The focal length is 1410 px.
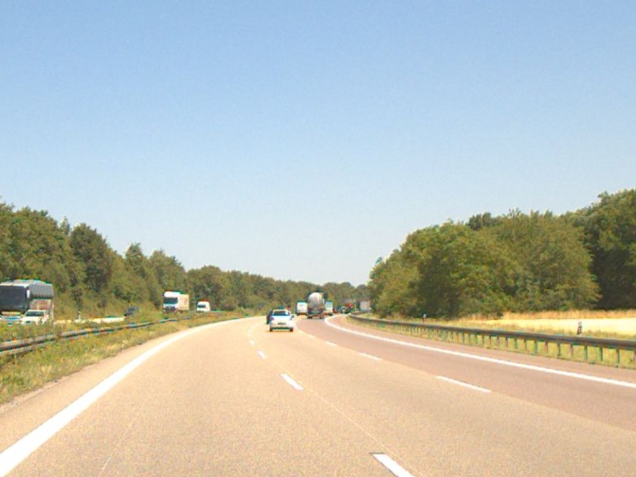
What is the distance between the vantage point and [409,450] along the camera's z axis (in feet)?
51.2

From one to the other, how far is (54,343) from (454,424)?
79.5 feet

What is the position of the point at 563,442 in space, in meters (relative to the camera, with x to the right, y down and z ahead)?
(2.91, 2.31, 16.88)

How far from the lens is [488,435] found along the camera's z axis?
1772cm

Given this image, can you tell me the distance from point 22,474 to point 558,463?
548cm

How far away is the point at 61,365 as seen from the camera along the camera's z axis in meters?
33.8

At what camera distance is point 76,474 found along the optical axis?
42.4ft

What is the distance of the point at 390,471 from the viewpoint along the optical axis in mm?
13554

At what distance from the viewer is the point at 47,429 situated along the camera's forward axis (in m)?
17.3

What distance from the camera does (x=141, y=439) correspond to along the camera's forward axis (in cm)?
1639

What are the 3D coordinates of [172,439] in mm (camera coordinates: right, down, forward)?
(-1718, 2259, 16452)

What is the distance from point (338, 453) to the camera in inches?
595

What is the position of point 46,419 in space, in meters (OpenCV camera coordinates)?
(-3.72, 2.37, 19.07)

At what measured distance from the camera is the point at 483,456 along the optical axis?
15.2 meters

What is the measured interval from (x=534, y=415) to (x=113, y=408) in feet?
20.8
